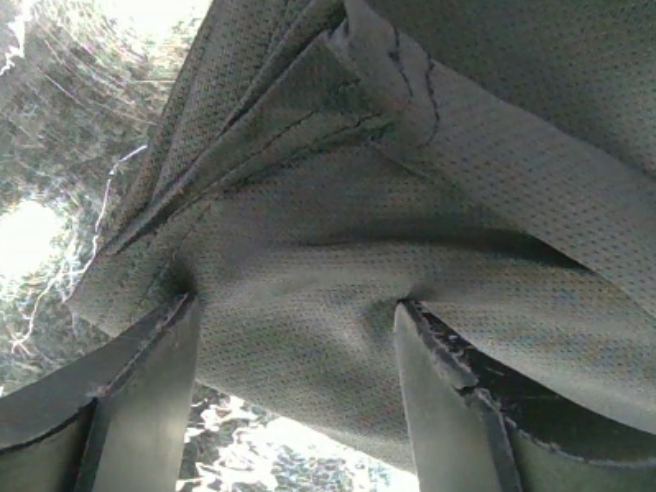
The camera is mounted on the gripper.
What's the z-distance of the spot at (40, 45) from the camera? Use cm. 12.3 centimeters
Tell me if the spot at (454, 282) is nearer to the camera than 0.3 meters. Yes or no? yes
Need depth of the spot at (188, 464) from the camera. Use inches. 8.8 inches
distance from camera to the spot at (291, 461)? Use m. 0.209 meters
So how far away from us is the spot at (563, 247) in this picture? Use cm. 12.0 centimeters
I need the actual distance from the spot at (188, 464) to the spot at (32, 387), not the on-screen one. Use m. 0.143 meters
